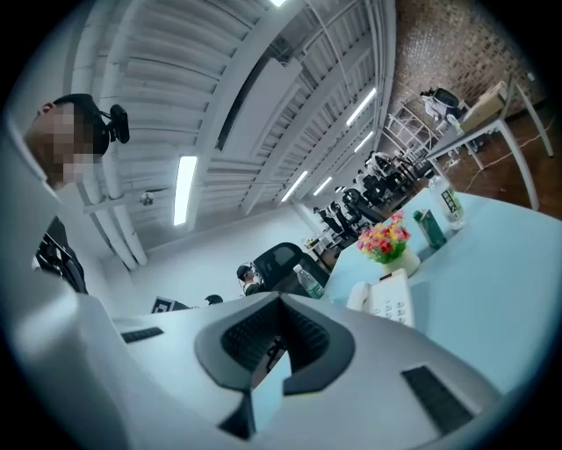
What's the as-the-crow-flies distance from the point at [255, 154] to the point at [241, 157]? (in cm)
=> roughly 25.6 centimetres
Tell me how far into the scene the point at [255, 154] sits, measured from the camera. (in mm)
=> roughly 2148 millimetres
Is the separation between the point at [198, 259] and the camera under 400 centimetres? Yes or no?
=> yes
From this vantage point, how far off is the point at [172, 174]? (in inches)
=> roughly 67.6 inches
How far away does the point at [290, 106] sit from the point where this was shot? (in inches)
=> roughly 79.9 inches
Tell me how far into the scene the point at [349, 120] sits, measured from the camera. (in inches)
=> roughly 104.4 inches
